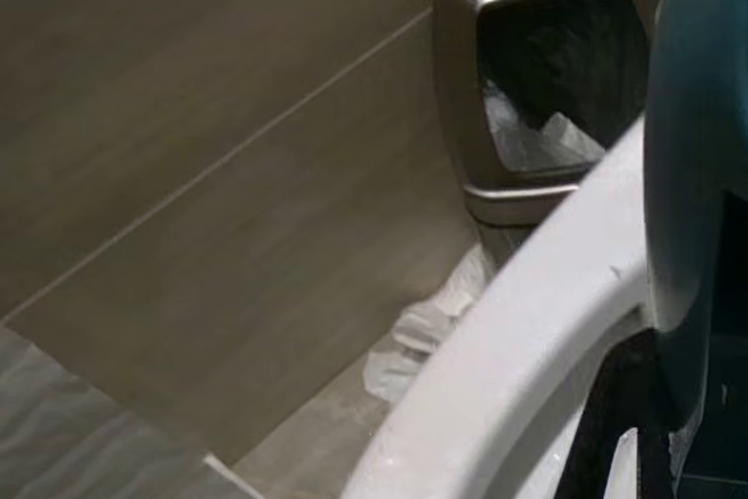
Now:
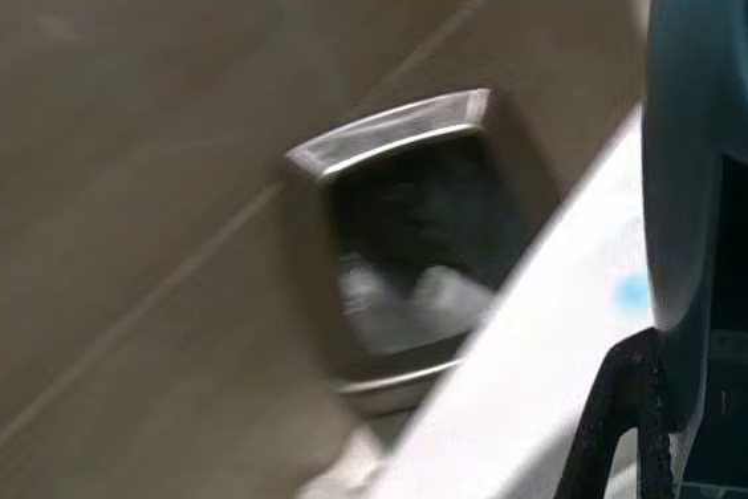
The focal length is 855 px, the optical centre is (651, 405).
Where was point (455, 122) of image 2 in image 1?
out of view
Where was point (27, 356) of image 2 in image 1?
[196, 131]
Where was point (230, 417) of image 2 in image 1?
[352, 229]
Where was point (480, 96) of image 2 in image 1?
out of view
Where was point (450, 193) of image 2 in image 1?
[585, 44]
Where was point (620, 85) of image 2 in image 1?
out of view
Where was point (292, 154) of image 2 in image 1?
out of view
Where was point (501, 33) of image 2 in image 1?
out of view
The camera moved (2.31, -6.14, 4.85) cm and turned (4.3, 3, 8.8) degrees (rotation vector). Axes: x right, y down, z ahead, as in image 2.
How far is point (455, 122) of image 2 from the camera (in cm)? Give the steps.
Match in image 1: out of view, so can't triangulate
Estimated depth ≈ 58.2 cm
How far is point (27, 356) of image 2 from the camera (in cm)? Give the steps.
Match in image 1: (196, 131)
Lens distortion: too large to triangulate
Estimated depth ≈ 51.3 cm
